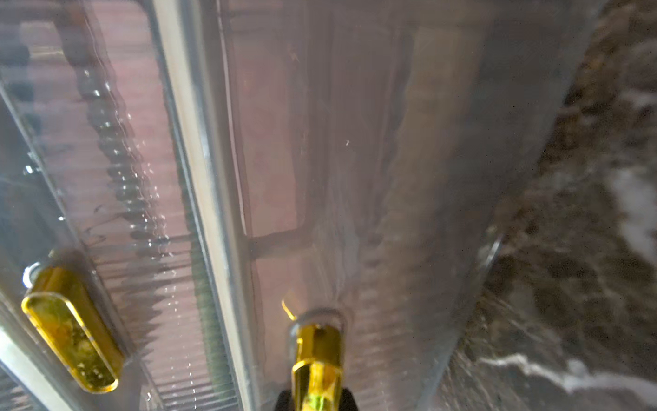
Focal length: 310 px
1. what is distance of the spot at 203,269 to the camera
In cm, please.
~9.4 centimetres
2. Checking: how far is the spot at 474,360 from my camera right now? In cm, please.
~11.5 centimetres
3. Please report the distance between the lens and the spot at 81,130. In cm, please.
~6.7 centimetres
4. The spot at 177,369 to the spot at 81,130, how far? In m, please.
~0.089 metres
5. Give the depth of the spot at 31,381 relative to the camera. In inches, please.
~4.1 inches
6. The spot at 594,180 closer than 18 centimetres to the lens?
yes
